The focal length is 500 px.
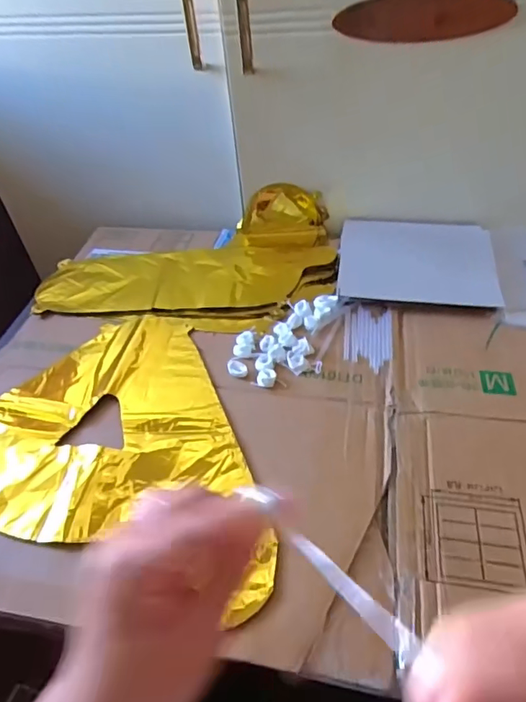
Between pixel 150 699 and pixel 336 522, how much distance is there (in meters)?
0.246

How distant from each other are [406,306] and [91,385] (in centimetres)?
39.0

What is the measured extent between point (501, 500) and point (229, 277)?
429 millimetres

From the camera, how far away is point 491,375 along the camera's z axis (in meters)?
0.535

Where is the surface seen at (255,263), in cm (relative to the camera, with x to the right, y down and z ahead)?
(-1.1, -12.6, 71.3)

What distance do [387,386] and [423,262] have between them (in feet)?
0.763

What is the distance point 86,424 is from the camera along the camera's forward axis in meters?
0.521

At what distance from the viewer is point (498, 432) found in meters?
0.481

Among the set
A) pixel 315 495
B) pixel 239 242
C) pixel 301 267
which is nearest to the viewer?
pixel 315 495

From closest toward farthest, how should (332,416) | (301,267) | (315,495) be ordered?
(315,495) < (332,416) < (301,267)

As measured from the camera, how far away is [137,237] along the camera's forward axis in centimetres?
79.8

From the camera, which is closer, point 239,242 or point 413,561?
point 413,561

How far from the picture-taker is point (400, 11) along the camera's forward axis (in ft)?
1.866

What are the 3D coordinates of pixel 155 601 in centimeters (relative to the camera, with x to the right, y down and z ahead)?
(-4.4, 10.3, 20.3)

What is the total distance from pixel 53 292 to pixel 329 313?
0.388 m

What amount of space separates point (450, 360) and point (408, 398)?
0.261 feet

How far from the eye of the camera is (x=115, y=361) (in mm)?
578

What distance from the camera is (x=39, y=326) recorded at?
65.8 centimetres

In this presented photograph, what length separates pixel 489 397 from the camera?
0.512 meters

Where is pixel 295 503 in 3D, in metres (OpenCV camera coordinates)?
(0.029, 0.136, 0.442)

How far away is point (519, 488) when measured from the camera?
1.449 feet

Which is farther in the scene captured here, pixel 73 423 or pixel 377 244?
pixel 377 244

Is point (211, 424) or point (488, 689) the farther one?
point (211, 424)
